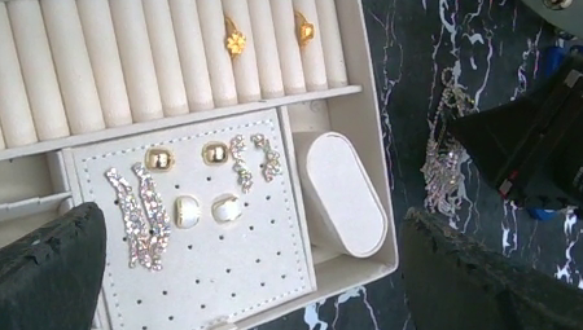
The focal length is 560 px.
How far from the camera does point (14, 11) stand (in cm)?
21.9

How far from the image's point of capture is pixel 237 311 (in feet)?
0.877

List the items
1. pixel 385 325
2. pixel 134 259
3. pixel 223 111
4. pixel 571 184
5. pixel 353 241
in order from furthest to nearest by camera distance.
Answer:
pixel 385 325 > pixel 571 184 > pixel 353 241 > pixel 223 111 > pixel 134 259

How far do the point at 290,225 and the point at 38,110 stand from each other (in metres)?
0.131

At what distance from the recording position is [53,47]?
22.9 centimetres

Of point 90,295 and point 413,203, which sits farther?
point 413,203

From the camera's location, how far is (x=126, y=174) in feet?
0.786

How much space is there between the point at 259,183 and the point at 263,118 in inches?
1.25

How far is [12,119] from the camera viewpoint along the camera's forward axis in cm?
22.2

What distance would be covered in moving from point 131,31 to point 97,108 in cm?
3.7

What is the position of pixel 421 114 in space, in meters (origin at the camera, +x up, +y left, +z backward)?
(0.039, -0.098, -0.432)

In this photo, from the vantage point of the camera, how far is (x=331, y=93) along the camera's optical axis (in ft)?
0.956

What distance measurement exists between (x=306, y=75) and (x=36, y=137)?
138mm

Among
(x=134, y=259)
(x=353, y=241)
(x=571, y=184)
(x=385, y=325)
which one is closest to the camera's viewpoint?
(x=134, y=259)

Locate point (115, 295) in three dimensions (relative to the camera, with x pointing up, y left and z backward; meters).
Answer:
(-0.056, 0.075, -0.236)

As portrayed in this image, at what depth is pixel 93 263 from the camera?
137 millimetres

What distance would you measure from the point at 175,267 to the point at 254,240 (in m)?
0.042

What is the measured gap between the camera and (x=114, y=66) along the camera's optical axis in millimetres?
242

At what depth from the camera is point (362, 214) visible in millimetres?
297

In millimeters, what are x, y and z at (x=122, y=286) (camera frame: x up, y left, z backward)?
(-52, 73, -237)

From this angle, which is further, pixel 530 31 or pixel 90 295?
pixel 530 31

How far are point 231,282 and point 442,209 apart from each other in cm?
23.5
